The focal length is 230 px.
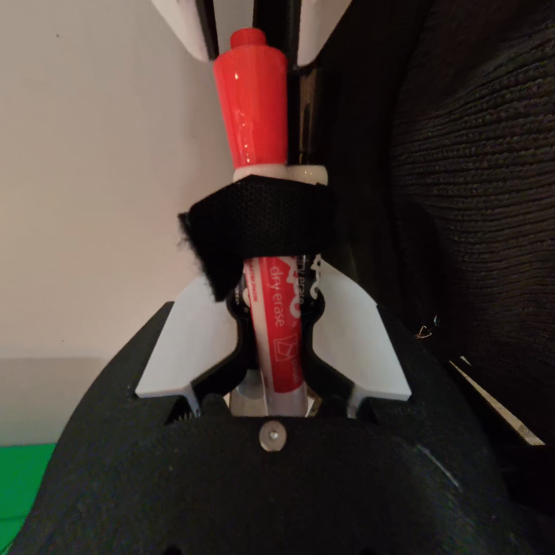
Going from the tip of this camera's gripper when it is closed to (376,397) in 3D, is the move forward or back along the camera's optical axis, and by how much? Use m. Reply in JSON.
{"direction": "back", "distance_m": 0.083}

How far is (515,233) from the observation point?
12.2 centimetres

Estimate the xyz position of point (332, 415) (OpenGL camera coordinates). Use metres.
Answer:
(0.014, -0.034, -0.057)

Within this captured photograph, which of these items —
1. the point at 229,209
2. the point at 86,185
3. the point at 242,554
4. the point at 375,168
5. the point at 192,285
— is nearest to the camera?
the point at 242,554

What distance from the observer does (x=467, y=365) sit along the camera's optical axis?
204 mm

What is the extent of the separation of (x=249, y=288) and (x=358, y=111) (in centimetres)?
16.0

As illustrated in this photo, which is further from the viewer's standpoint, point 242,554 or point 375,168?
point 375,168

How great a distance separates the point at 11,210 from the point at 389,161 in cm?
23.5

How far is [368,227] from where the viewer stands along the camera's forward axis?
0.200 m

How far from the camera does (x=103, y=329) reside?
15.8cm

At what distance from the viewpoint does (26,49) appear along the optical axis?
0.106 m

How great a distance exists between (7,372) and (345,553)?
23.6cm

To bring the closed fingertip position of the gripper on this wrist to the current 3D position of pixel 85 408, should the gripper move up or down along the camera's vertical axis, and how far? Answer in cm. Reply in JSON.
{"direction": "down", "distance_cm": 4.2}

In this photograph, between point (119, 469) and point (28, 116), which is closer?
point (119, 469)

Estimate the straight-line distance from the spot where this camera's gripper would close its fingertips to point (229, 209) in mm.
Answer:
88

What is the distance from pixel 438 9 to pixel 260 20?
4.18 inches

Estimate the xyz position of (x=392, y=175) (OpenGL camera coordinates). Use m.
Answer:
(0.083, 0.074, -0.168)

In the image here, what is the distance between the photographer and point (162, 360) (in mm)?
70

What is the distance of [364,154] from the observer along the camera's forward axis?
176mm

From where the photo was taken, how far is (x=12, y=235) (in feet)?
0.436

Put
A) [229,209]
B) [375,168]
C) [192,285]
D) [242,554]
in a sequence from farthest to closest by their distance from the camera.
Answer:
[375,168], [192,285], [229,209], [242,554]

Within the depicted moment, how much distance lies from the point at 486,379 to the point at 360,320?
7.17 inches

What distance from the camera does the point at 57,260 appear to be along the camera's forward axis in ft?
0.459

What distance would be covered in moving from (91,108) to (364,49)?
0.162 m

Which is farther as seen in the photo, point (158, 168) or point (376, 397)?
point (158, 168)

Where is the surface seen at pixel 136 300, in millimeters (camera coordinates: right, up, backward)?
(-93, -15, -153)

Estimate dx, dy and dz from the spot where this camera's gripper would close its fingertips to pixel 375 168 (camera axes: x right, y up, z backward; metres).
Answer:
(0.077, 0.075, -0.036)
